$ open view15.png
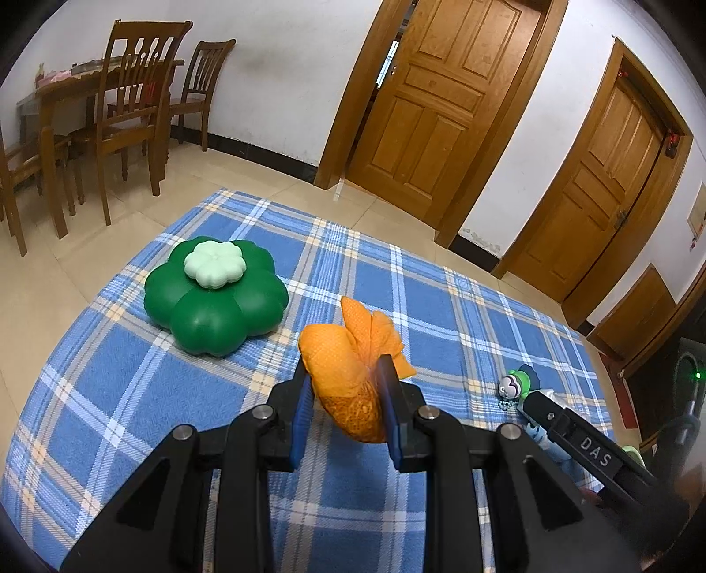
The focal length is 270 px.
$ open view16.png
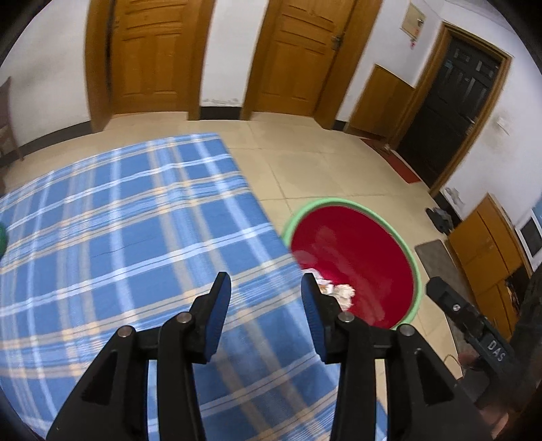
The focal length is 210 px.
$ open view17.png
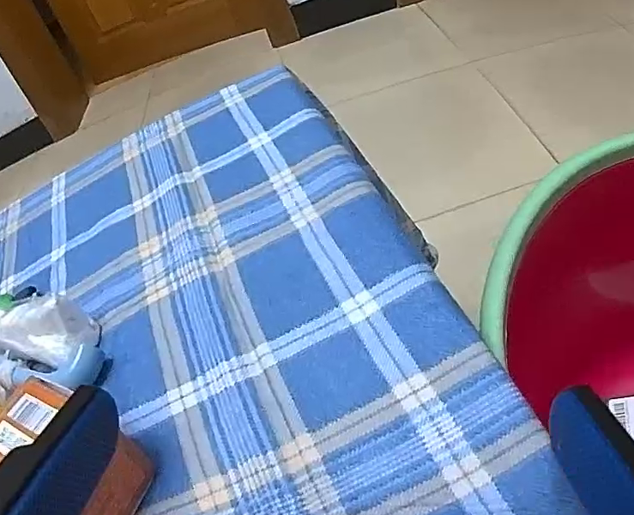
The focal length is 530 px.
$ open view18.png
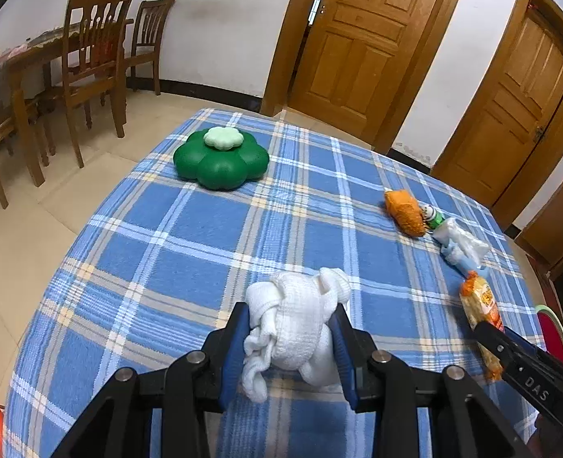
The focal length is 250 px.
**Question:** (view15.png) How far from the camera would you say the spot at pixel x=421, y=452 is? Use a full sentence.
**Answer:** Along the camera's viewing axis, the spot at pixel x=421, y=452 is 63 millimetres out.

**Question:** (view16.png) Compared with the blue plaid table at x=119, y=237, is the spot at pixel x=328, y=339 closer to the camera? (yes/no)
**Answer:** Yes.

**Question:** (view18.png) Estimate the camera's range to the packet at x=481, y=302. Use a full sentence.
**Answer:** The z-distance from the camera to the packet at x=481, y=302 is 155 millimetres.

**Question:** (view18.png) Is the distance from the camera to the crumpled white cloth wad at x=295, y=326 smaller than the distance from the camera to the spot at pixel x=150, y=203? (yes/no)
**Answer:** Yes.

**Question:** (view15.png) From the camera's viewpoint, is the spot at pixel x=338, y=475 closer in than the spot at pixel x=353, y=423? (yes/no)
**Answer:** No.

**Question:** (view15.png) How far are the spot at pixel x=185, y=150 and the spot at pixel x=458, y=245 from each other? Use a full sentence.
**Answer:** In the real scene, the spot at pixel x=185, y=150 and the spot at pixel x=458, y=245 are separated by 2149 millimetres, point to point.

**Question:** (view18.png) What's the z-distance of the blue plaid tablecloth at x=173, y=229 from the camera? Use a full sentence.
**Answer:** The blue plaid tablecloth at x=173, y=229 is at a depth of 185 millimetres.

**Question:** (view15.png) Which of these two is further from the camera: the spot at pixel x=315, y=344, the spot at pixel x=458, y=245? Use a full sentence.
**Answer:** For the spot at pixel x=315, y=344 versus the spot at pixel x=458, y=245, the deeper object is the spot at pixel x=458, y=245.

